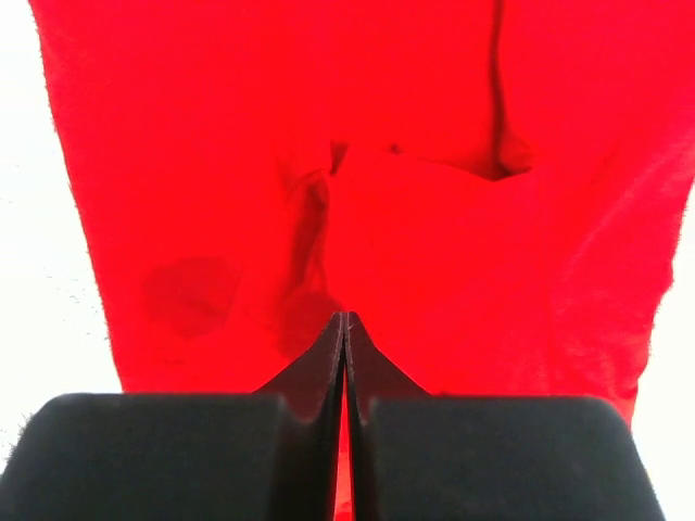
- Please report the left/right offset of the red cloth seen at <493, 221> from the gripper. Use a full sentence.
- The lateral shift required before the jaws line up with the red cloth seen at <493, 221> is 5.4 centimeters right.
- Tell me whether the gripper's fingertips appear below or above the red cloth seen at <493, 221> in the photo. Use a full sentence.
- In the photo, the gripper's fingertips are below the red cloth seen at <493, 221>.
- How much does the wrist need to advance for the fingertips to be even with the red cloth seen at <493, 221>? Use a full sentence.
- For the fingertips to be even with the red cloth seen at <493, 221>, the arm must advance 3.1 centimeters.
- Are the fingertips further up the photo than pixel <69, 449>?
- Yes.
